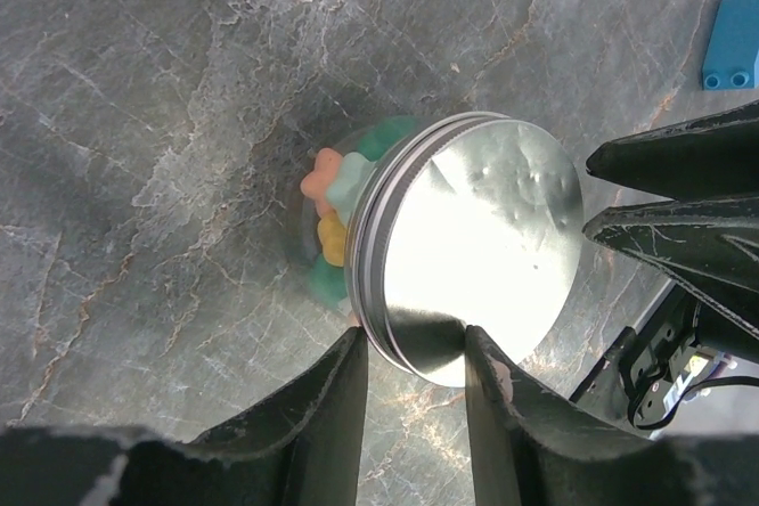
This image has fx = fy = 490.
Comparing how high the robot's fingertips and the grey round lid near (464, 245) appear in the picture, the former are lower.
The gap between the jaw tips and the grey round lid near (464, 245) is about 3 centimetres.
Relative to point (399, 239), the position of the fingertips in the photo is lower.
